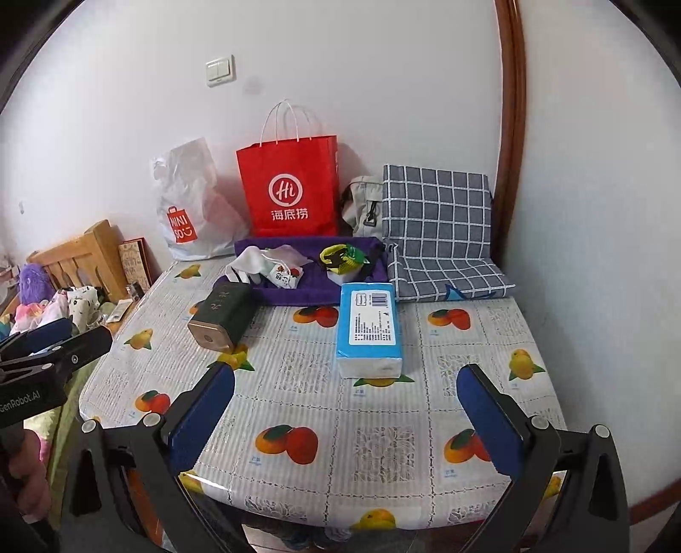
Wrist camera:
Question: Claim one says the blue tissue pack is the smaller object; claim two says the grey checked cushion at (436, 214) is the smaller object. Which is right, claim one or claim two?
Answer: Claim one

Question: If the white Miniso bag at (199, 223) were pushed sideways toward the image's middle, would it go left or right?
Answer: Right

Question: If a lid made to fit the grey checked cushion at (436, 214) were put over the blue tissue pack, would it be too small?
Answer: No

